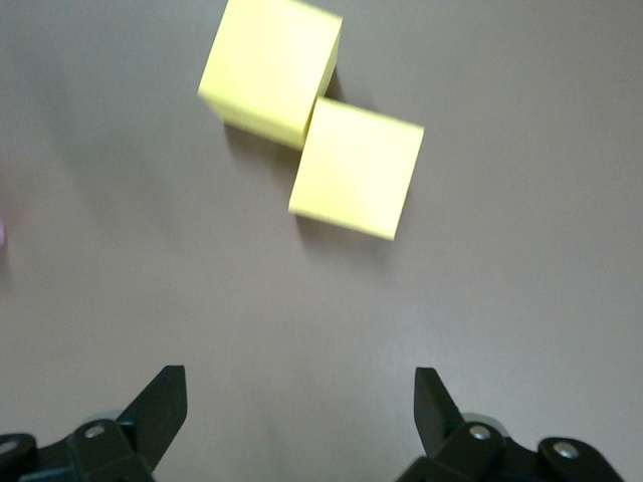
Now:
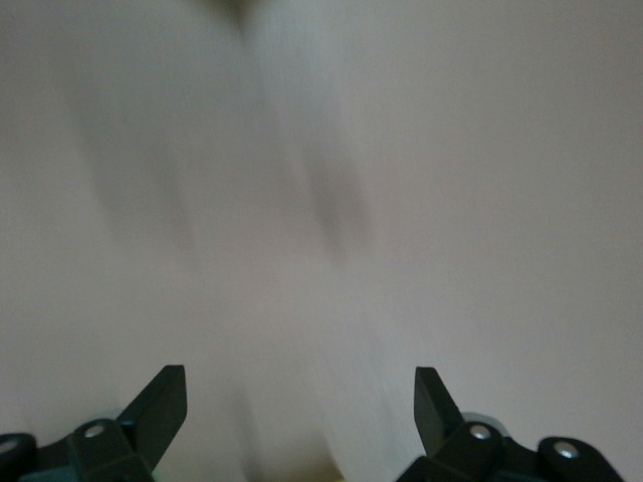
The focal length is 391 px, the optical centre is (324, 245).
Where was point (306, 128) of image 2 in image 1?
[367, 256]
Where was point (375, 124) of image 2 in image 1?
[428, 243]
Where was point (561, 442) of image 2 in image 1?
on the gripper
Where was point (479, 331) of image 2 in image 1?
[546, 411]
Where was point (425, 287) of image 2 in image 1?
[491, 380]
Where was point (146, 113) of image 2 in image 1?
[223, 265]
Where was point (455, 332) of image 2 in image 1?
[524, 415]
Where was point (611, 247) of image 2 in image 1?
out of view
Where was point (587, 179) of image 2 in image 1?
[625, 261]
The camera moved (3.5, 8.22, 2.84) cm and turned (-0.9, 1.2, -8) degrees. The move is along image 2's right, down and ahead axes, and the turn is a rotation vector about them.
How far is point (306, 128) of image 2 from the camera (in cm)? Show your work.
Same point in image 1: (367, 256)
Lens distortion: small
Without the rotation = (367, 256) rotated by (0.9, -1.2, 8) degrees = (357, 255)
Disparity in y = 255 - 128 = 127 px
Pixels from centre = 255 - 245 = 10 px
Depth = (focal length * move down - pixels from centre * move ahead) / disparity = (391 * 8.22 - 10 * 2.84) / 127 = (3214.02 - 28.4) / 127 = 3185.62 / 127 = 25.1 cm
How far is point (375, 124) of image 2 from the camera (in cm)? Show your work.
Same point in image 1: (428, 243)
Lens distortion: small
Without the rotation = (428, 243) rotated by (0.9, -1.2, 8) degrees = (419, 251)
Disparity in y = 251 - 124 = 127 px
Pixels from centre = 251 - 245 = 6 px
Depth = (focal length * move down - pixels from centre * move ahead) / disparity = (391 * 8.22 - 6 * 2.84) / 127 = (3214.02 - 17.04) / 127 = 3196.98 / 127 = 25.2 cm
